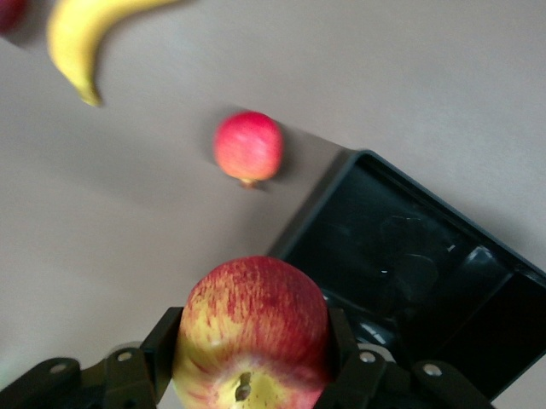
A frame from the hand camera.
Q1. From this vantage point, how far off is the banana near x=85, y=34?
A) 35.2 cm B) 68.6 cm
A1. A

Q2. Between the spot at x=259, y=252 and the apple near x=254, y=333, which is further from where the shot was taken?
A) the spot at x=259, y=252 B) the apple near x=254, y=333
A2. A

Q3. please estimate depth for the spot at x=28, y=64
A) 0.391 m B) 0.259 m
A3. A

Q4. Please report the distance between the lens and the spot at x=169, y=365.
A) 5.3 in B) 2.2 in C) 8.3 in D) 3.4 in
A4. A

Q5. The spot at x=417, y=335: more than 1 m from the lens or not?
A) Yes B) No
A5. B

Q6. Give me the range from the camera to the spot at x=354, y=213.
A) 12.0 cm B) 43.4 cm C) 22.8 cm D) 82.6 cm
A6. B

